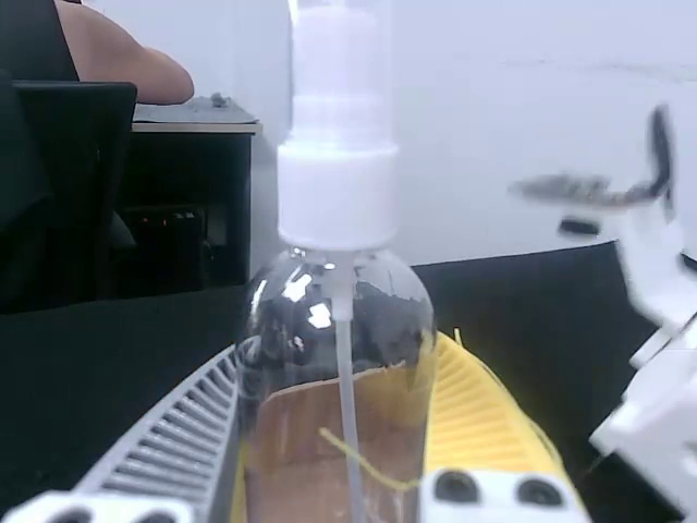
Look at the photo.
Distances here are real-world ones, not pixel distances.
What's the as-the-crow-flies distance from the spot at pixel (642, 107) to the spot at pixel (53, 118)? A rough figure will do. Answer: 30 in.
I want to know how far the spot at pixel (642, 107) is from the camera. A rough figure will do. Answer: 28 in.
dist the spot at pixel (376, 392) to the spot at pixel (264, 47)? A rough figure will do. Answer: 76 in.
Quick one: the spot at pixel (362, 129) nearer the lens than the spot at pixel (155, 340)? Answer: Yes.
Check whether the spot at pixel (376, 392) lies at a greater depth than the spot at pixel (264, 47). Answer: No.
I want to know how far the spot at pixel (53, 118) is from the camera. A rough figure will do. Answer: 23 in.
Can you estimate how far the spot at pixel (377, 390) is from the spot at pixel (362, 129)? A rough figure will do. Answer: 2 in.
